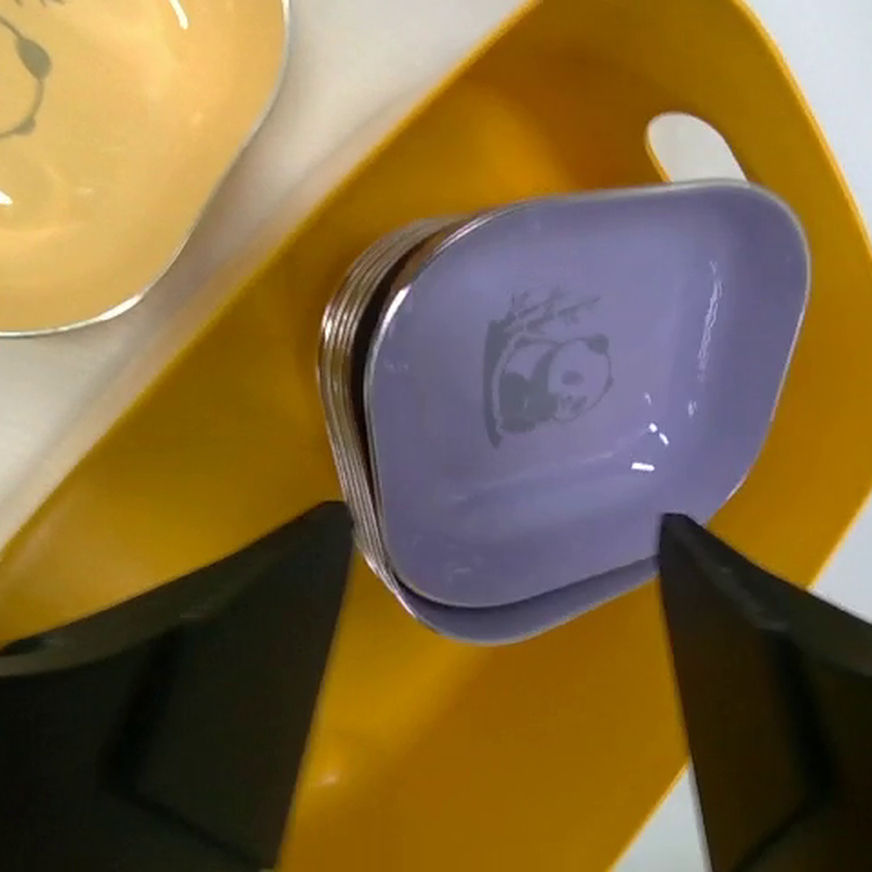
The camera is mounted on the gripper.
1. Name the horizontal direction in the image that the yellow-orange panda plate @ (102, 117) should be moved to align with the gripper.
Options: left | right
right
2. Relative to the gripper, is the lavender panda-print plate @ (578, 362) positioned on the left or the right in this image?
Options: right | left
right
3. To head to the lavender panda-print plate @ (578, 362), should the yellow-orange panda plate @ (102, 117) move down or up in the image?
Options: down | up
down
4. After the gripper moves 8 inches in its pointing direction, are the fingertips beyond the point level with the yellow-orange panda plate @ (102, 117)?
Options: No | Yes
Yes
